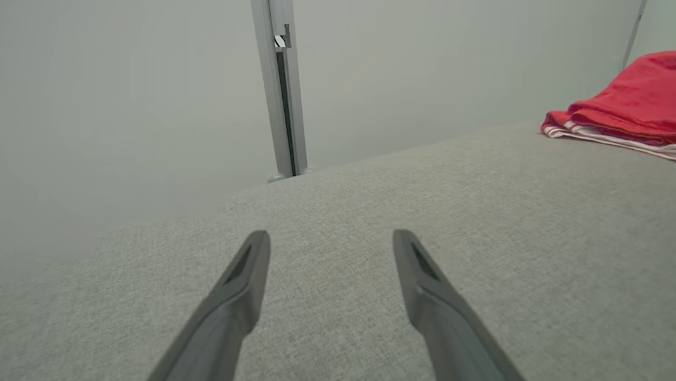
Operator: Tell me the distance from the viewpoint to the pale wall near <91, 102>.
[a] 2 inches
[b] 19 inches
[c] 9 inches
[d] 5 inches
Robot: b
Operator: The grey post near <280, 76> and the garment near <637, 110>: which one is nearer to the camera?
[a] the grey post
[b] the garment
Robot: b
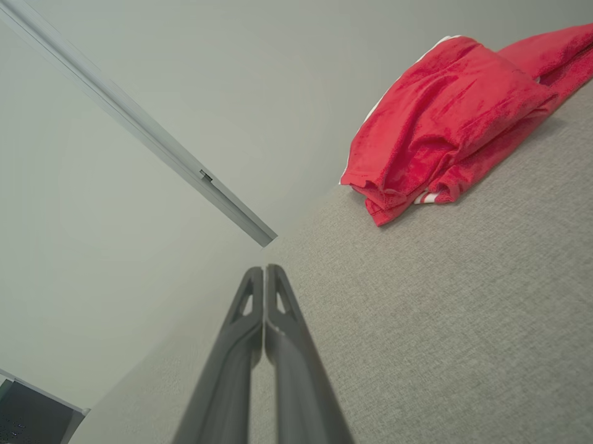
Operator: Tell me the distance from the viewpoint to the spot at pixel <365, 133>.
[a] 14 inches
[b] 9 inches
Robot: a
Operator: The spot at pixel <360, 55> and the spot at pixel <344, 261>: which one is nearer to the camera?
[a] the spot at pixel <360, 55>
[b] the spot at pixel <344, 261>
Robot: b
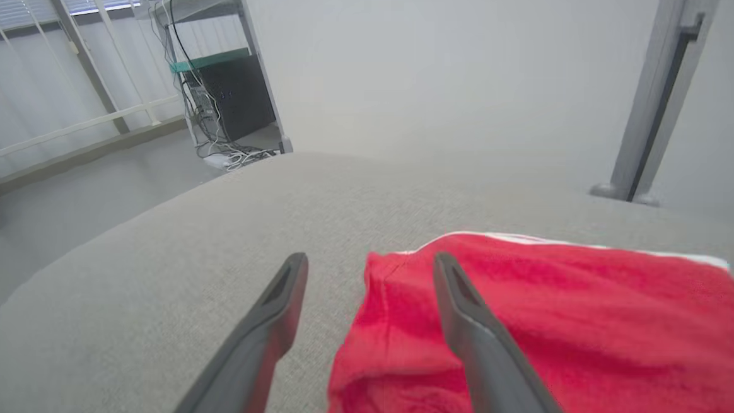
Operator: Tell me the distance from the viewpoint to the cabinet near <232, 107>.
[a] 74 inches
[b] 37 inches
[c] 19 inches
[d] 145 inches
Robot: a
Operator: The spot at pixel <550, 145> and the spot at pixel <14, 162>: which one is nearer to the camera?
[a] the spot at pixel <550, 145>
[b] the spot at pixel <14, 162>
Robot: a
